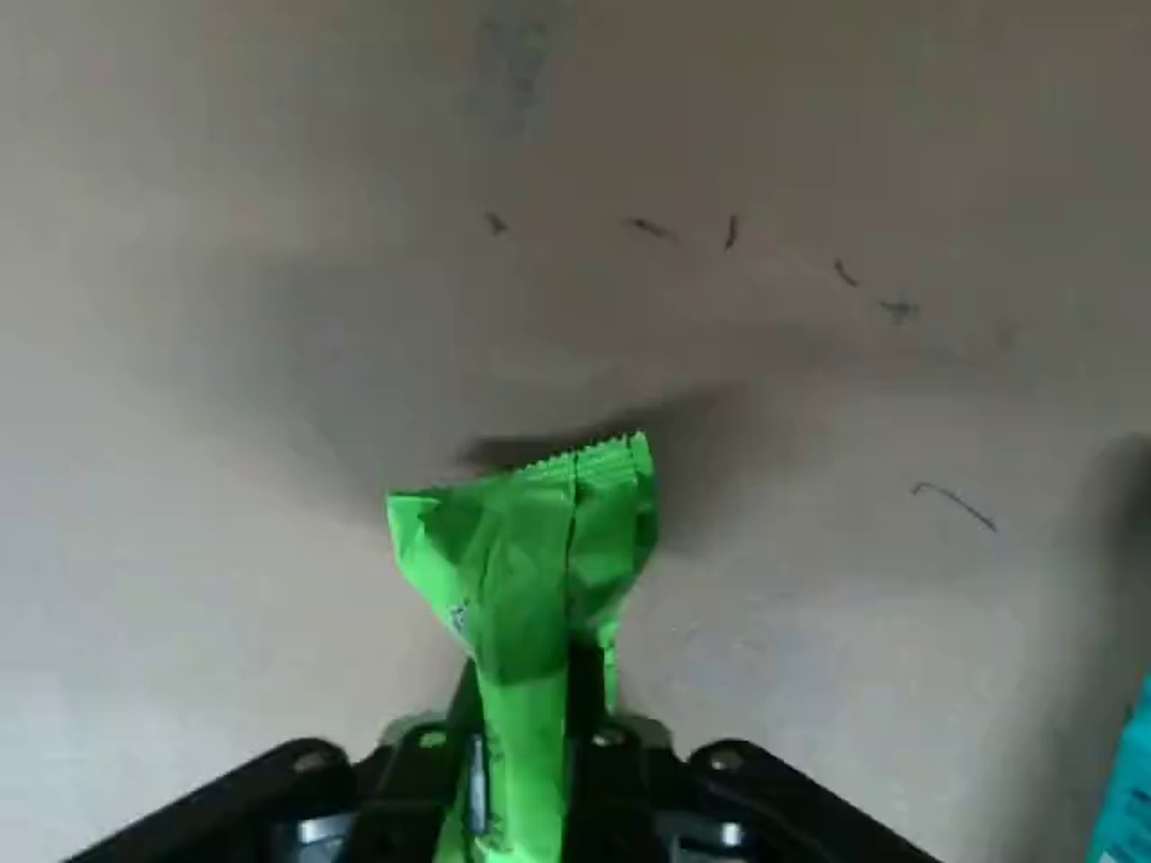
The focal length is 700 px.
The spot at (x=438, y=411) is 0.0 in above the table.
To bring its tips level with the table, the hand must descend 0.6 in.
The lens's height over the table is 6.5 in.
